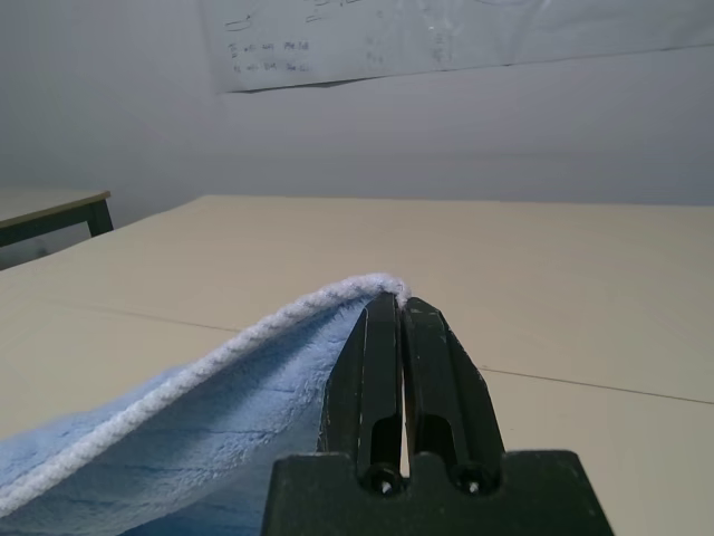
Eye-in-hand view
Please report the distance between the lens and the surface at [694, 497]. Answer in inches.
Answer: 10.0
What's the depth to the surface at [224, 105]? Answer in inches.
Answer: 51.9
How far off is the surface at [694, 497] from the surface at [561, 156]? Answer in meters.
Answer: 0.940
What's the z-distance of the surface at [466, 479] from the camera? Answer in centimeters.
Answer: 6.9
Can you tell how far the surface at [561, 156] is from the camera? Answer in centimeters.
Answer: 104.6
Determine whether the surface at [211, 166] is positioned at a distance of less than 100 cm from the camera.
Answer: No.
